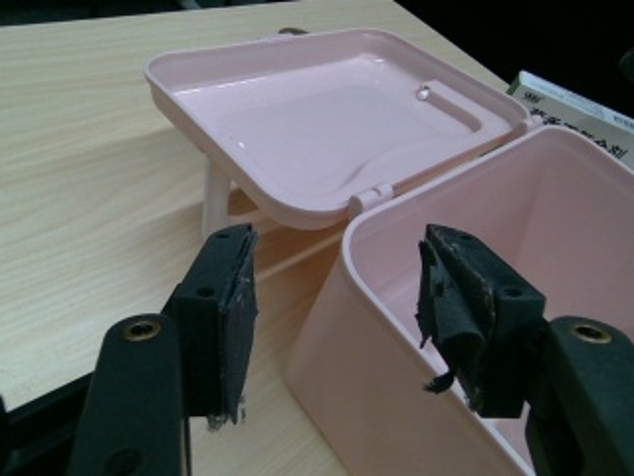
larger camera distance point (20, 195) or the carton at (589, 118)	The carton at (589, 118).
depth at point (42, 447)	6 cm.
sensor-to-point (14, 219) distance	27 cm.
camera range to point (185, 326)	7 cm.
